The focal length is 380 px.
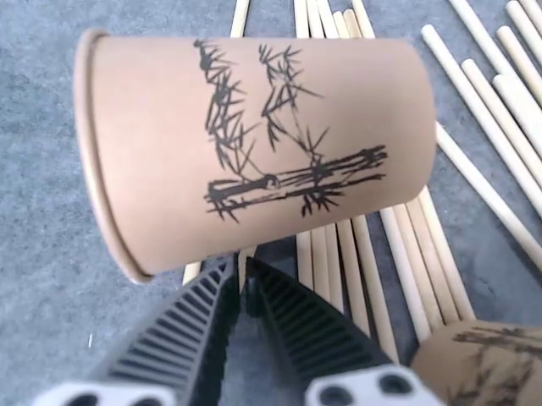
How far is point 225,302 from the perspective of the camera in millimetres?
112

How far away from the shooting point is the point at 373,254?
156mm

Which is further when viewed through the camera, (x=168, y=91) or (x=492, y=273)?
(x=492, y=273)

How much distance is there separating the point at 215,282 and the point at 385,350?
0.074 metres

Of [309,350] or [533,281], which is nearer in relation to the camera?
[309,350]

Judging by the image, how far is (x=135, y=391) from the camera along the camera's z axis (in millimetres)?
70

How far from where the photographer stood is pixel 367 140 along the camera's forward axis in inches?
3.48

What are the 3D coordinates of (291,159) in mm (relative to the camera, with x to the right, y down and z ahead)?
(5, -10, 85)

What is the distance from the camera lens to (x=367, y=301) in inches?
5.98

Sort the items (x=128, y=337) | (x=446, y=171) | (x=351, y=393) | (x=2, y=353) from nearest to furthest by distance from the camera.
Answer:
1. (x=351, y=393)
2. (x=128, y=337)
3. (x=2, y=353)
4. (x=446, y=171)

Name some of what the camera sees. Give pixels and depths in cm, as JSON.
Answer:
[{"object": "printed cup", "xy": [253, 144], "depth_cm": 8.2}]

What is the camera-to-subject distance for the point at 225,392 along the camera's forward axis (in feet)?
0.459

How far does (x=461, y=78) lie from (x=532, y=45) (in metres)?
0.047

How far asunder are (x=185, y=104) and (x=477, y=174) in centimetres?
13.6

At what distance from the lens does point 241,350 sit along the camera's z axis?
0.143 meters

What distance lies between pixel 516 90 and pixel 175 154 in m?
0.172

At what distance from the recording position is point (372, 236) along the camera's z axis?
0.158 m

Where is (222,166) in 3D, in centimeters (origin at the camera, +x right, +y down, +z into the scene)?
(-1.0, -0.8, 8.1)
